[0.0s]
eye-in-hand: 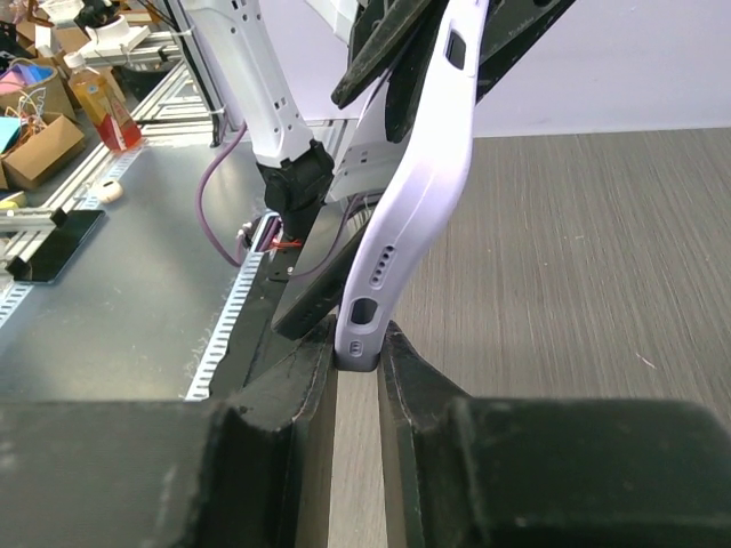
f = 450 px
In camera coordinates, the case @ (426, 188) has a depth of 3.3 inches.
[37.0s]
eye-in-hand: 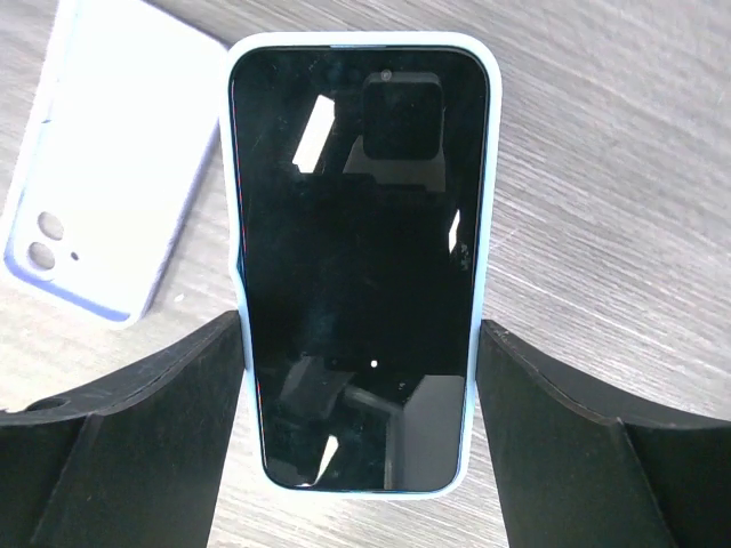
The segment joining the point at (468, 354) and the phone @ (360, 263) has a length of 1.8 inches.
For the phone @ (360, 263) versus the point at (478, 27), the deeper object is the point at (478, 27).
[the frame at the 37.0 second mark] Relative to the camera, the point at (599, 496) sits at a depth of 2.7 inches.
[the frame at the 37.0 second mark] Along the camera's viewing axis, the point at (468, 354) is 5.6 inches out.
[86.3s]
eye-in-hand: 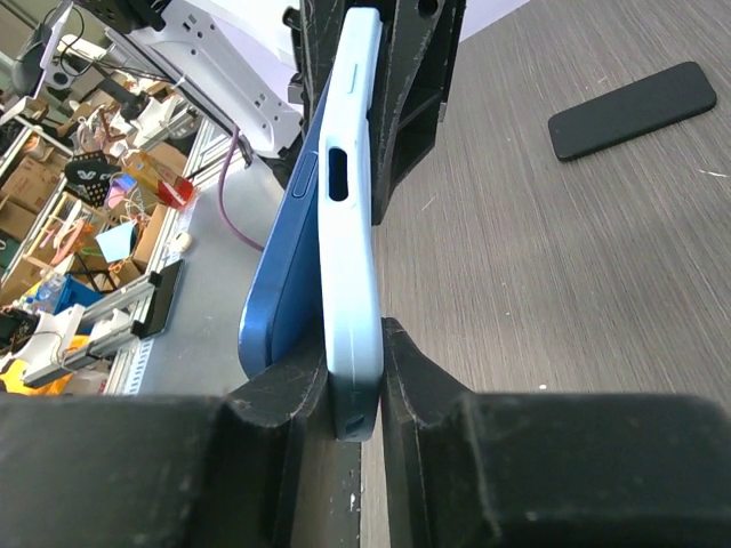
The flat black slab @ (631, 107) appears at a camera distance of 18.2 inches.
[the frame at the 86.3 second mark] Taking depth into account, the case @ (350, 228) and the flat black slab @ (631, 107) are 18.8 inches apart.
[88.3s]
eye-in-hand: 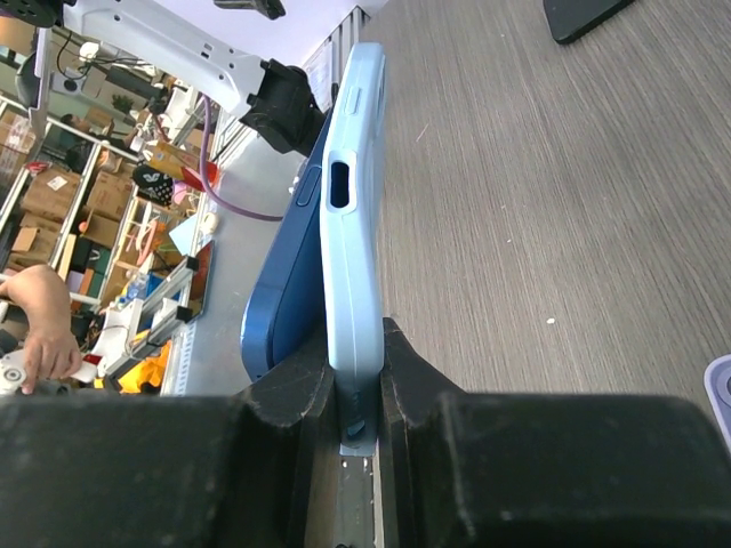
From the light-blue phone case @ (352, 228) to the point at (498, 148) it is 13.6 inches.
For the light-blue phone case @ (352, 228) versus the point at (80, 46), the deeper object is the point at (80, 46).
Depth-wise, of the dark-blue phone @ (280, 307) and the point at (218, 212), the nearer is the dark-blue phone @ (280, 307).
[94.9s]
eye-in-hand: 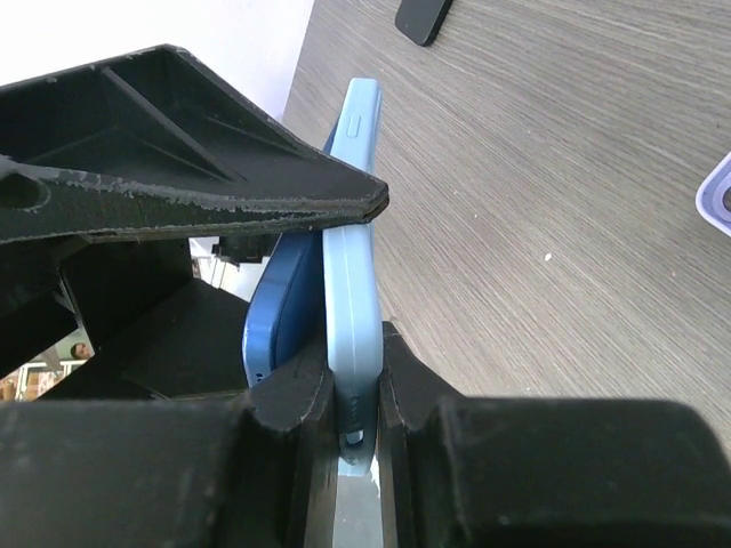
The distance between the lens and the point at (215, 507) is 1.3 inches.
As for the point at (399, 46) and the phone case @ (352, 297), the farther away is the point at (399, 46).
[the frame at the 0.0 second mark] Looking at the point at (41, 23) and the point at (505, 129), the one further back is the point at (41, 23).
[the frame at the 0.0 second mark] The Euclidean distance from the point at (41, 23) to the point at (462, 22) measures 155.7 inches.
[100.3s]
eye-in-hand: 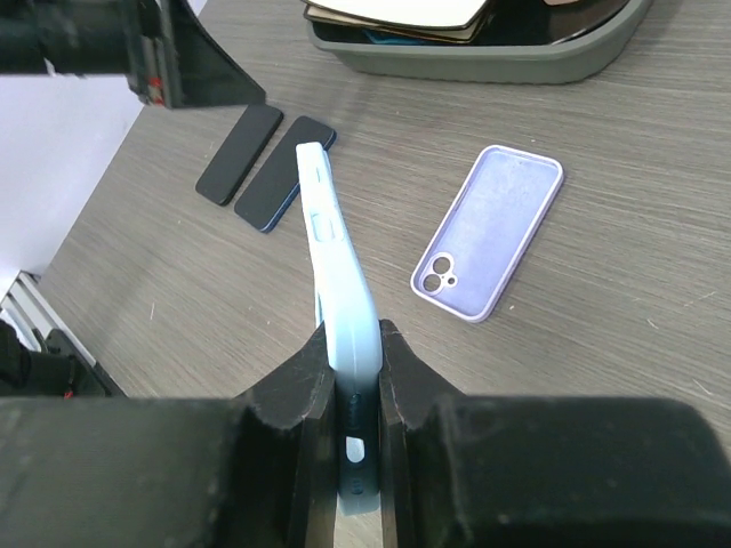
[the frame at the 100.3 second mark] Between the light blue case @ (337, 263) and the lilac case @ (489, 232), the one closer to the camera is the light blue case.
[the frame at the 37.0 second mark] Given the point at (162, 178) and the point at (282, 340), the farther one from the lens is the point at (162, 178).
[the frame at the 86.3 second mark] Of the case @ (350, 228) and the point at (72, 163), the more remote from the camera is the point at (72, 163).
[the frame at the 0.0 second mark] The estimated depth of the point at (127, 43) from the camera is 48.8 inches.
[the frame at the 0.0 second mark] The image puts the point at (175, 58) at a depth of 49.4 inches.
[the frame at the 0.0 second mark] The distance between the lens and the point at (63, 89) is 106.0 inches.
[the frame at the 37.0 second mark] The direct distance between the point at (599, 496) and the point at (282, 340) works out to 3.8 inches.
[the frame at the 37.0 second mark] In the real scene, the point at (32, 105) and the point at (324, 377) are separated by 7.7 inches, point to point.
